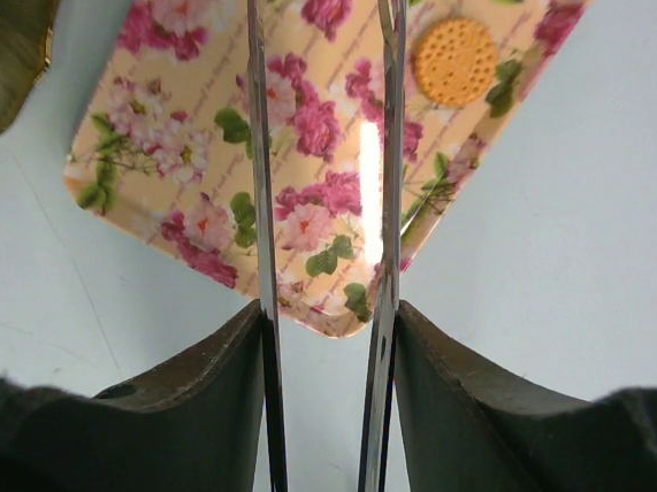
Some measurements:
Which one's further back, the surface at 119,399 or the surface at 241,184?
the surface at 241,184
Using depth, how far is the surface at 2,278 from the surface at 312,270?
20.7 cm
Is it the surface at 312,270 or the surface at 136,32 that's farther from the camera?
the surface at 312,270
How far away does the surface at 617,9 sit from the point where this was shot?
26.8 cm
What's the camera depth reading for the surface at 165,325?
31.6 cm
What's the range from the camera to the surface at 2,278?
30.0 cm
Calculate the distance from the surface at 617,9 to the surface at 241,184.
25.0 cm
